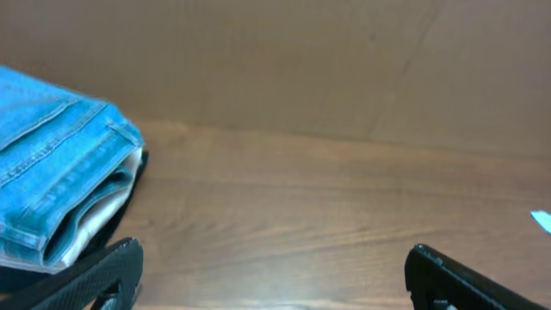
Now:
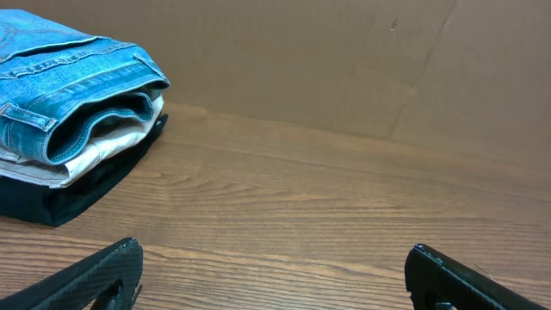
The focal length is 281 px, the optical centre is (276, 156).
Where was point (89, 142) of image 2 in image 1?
[78, 229]
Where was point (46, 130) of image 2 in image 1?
[38, 249]
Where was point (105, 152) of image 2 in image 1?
[94, 230]
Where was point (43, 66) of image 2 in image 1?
[22, 168]
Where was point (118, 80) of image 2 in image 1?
[94, 167]
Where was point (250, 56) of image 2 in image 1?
[225, 76]
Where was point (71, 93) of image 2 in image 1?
[54, 199]
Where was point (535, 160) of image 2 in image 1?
[506, 150]
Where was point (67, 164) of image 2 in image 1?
[63, 258]
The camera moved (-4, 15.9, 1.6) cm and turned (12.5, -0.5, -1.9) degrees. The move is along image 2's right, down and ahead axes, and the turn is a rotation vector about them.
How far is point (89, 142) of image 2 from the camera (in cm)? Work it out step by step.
Match in image 1: (78, 229)
Lens distortion: small
With the camera's turn undone = (78, 229) rotated by (-12.5, 0.5, 1.9) degrees = (62, 291)
Shift in y = 291 - 142 = 149 px
Pixels from centre = 291 - 156 = 135 px
Depth = (focal length * move down - pixels from centre * move ahead) / shift = (281 * 15.9 - 135 * 1.6) / 149 = (4467.9 - 216) / 149 = 4251.9 / 149 = 28.5 cm
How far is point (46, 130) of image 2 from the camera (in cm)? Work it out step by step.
Match in image 1: (38, 249)
Lens distortion: small
With the camera's turn undone = (38, 249) rotated by (-12.5, 0.5, 1.9) degrees = (14, 313)
Shift in y = 313 - 130 = 183 px
Pixels from centre = 313 - 156 = 157 px
Depth = (focal length * move down - pixels from centre * move ahead) / shift = (281 * 15.9 - 157 * 1.6) / 183 = (4467.9 - 251.2) / 183 = 4216.7 / 183 = 23.0 cm
